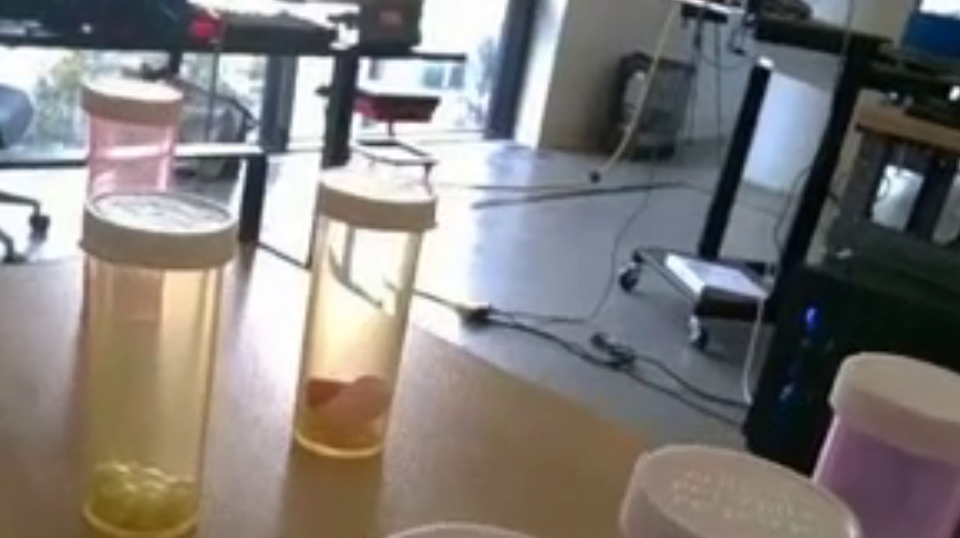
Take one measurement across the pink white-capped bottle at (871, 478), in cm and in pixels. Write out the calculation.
Real size ≈ 2.3 cm
Endpoints: (822, 453), (958, 524)
Apparent size = √((958 - 822)² + (524 - 453)²) = 153 px
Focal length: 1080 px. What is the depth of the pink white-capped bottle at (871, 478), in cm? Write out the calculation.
Distance from the camera = focal length · real size / apparent size = 1080 · 2.3 / 153 = 16.2 cm
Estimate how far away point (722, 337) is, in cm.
338.8
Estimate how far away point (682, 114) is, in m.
5.534
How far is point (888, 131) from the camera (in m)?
2.646
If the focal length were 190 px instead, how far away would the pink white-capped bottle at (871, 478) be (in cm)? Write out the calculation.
Distance from the camera = focal length · real size / apparent size = 190 · 2.3 / 153 = 2.9 cm
